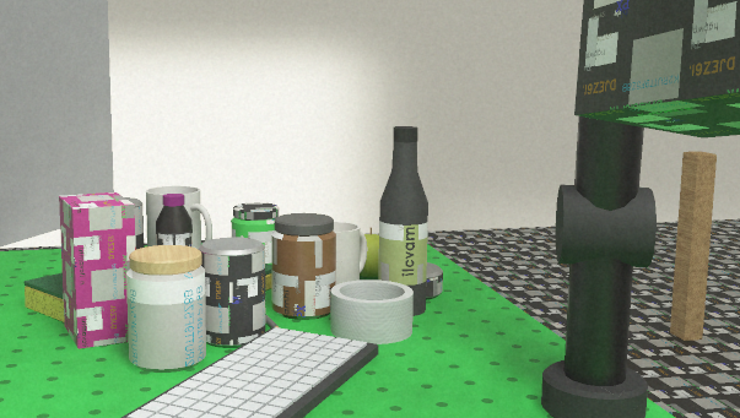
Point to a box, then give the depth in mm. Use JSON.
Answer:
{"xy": [96, 266], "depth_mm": 937}

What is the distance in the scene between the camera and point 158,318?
2.841 ft

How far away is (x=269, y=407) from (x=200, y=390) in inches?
3.00

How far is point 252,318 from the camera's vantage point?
3.144ft

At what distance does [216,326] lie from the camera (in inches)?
37.47

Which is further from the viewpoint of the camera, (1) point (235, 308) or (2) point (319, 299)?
(2) point (319, 299)

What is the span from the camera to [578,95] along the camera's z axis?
13.31 inches

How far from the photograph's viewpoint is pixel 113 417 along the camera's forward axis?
0.777 meters

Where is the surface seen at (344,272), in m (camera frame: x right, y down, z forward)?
(-0.033, 0.082, 1.124)

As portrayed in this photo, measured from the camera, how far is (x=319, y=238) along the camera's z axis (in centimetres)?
104.5

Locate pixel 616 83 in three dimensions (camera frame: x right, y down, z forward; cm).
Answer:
(8.9, -4.5, 31.9)

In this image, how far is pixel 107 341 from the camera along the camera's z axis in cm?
95.7

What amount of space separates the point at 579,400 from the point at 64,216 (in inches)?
22.78

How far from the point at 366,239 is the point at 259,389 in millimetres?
461

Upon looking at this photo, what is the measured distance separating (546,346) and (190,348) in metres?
0.393

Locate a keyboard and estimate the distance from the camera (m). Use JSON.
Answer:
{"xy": [217, 412], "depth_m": 0.752}

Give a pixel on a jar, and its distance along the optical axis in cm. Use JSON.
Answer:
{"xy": [303, 265], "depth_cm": 104.3}

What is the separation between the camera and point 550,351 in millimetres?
973
